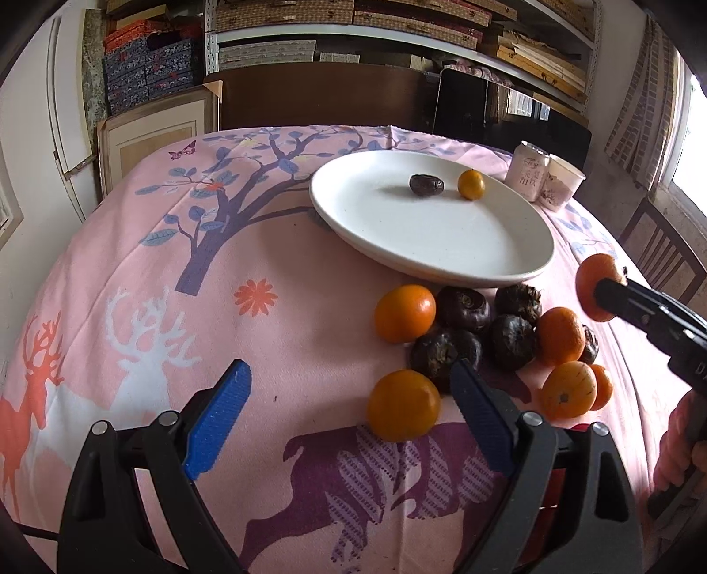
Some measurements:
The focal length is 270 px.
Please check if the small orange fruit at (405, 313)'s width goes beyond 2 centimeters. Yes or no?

Yes.

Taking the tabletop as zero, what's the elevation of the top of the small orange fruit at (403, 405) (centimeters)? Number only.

3.3

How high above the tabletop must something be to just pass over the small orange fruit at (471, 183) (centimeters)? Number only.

3.9

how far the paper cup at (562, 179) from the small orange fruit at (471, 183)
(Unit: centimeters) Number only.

19.9

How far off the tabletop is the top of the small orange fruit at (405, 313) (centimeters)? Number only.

3.3

